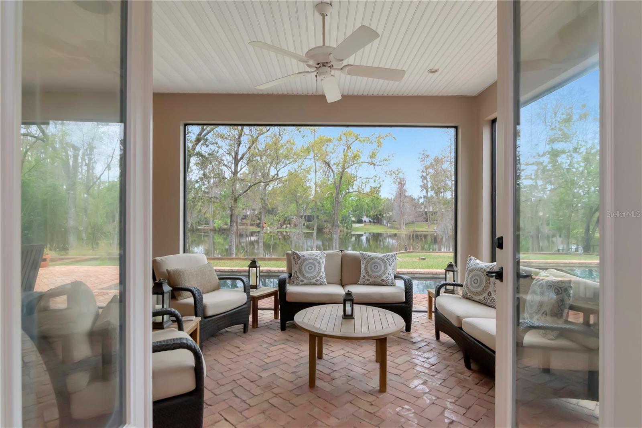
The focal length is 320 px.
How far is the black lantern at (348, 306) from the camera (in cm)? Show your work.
Edge pixels: (348, 290), (348, 319)
True size ≈ 24.4 cm
Apparent size = 319 - 290 = 29 px
Distance = focal length · true size / apparent size = 320 · 24.4 / 29 = 269.2 cm
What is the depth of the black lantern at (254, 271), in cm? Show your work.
Edge pixels: (254, 258), (253, 289)
True size ≈ 40.6 cm
Apparent size = √((254 - 253)² + (289 - 258)²) = 31 px
Distance = focal length · true size / apparent size = 320 · 40.6 / 31 = 419.1 cm
